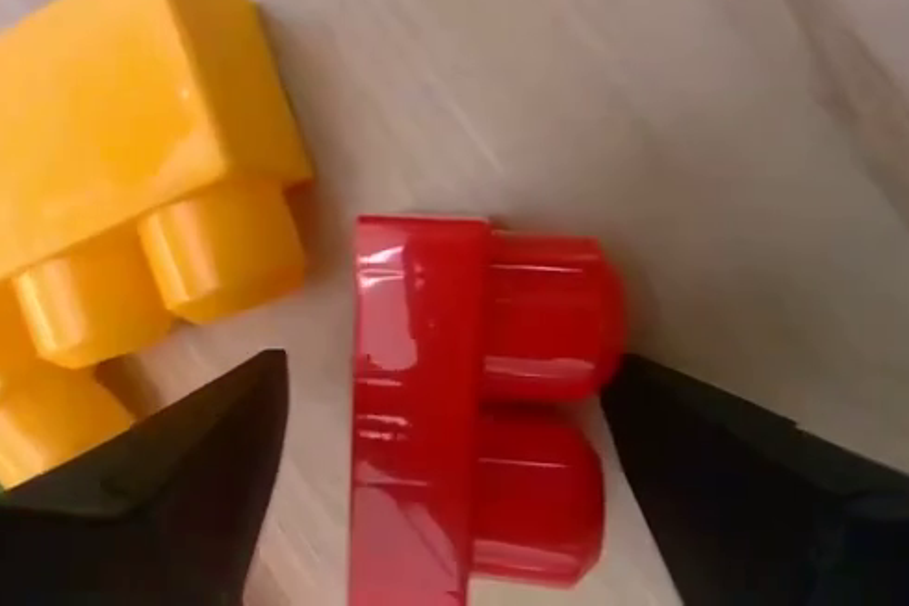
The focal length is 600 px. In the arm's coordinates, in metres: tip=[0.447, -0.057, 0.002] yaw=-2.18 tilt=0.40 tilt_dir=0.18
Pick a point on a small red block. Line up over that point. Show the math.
Small red block: pixel (472, 410)
Spot straight below the gripper: (457, 382)
Gap right in the image ~ 0.007 m
Gap up in the image ~ 0.001 m
Image right, in the arm's axes = (cos(yaw), sin(yaw)) = (cos(-2.18), sin(-2.18)) = (-0.572, -0.820)
Image up, in the arm's axes = (-sin(yaw), cos(yaw)) = (0.820, -0.572)
Move = gap right * image right + gap up * image up = 0.007 * (-0.572, -0.820) + 0.001 * (0.820, -0.572) = (-0.003, -0.006) m
Goal = tip + move = (0.447, -0.057) + (-0.003, -0.006) = (0.444, -0.063) m
Length of the move = sqrt((-0.003)**2 + (-0.006)**2) = 0.007 m
Lined up before moving (within 0.02 m)? 0.007 < 0.02, so yes
